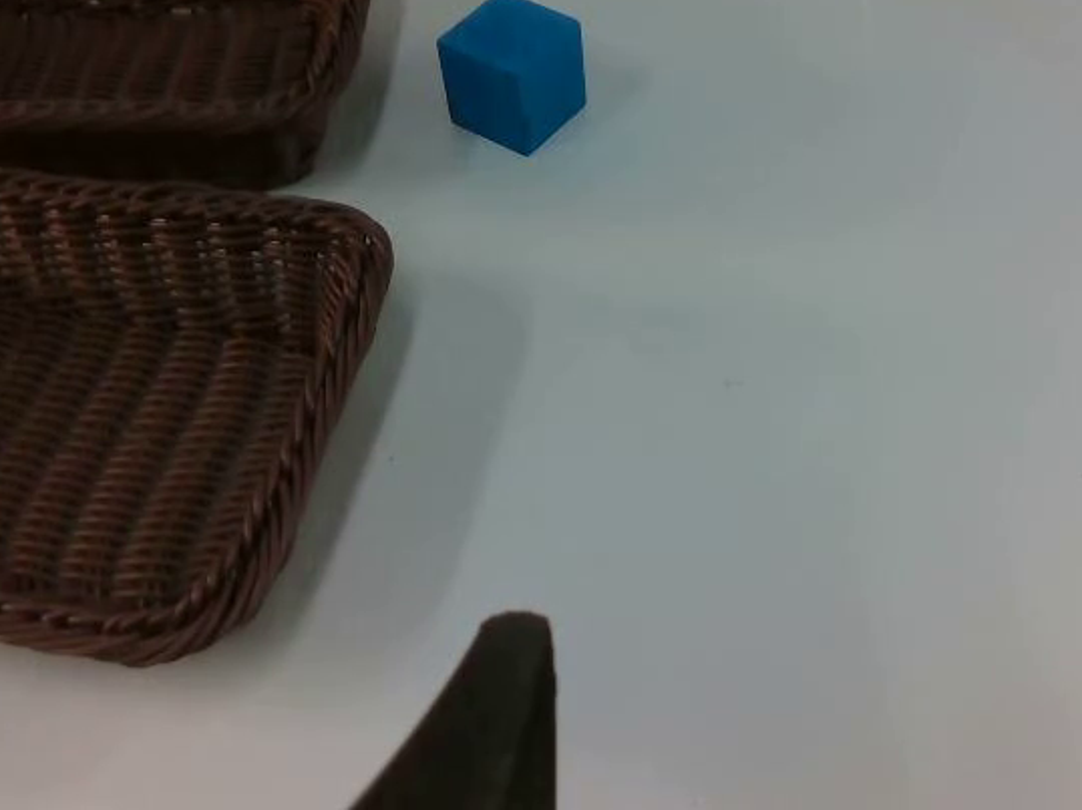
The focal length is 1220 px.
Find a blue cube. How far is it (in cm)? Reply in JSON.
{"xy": [509, 71], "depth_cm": 55.3}
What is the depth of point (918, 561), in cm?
43.3
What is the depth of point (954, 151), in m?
0.573
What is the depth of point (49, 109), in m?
0.520
